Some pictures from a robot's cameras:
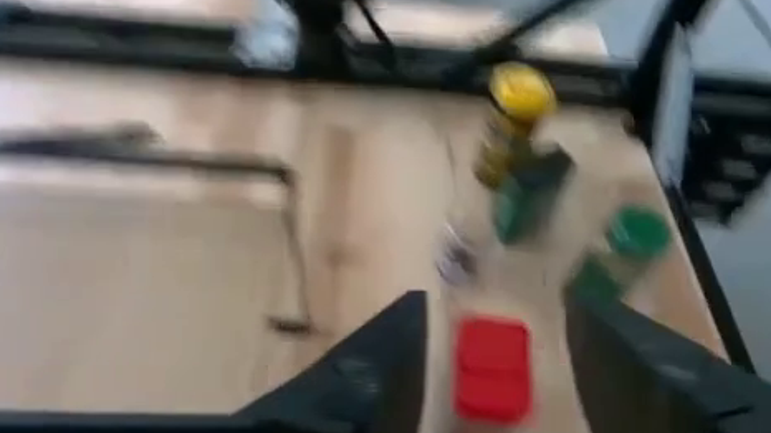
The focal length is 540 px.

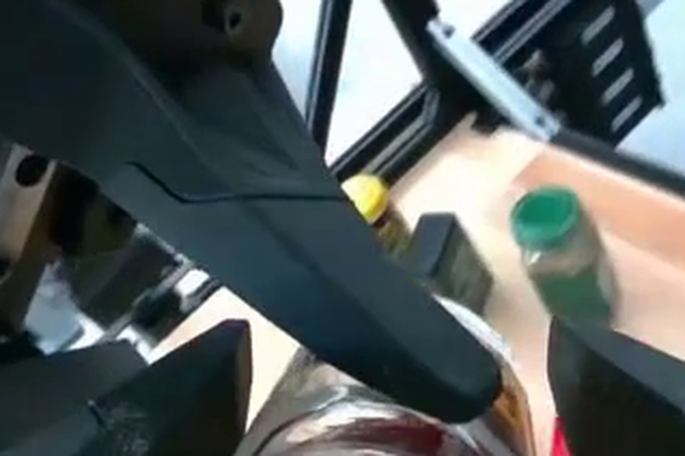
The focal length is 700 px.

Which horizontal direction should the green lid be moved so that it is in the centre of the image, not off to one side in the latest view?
left
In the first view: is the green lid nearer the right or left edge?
right
